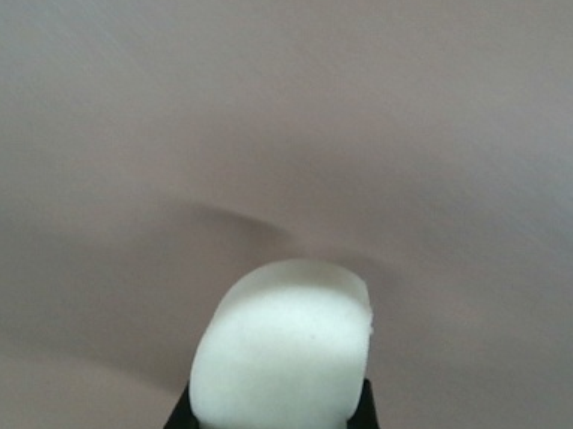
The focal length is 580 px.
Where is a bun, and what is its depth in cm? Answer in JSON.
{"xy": [280, 393], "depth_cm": 12.8}
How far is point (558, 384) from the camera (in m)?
0.209
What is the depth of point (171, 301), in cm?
19.0
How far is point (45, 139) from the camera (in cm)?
17.6
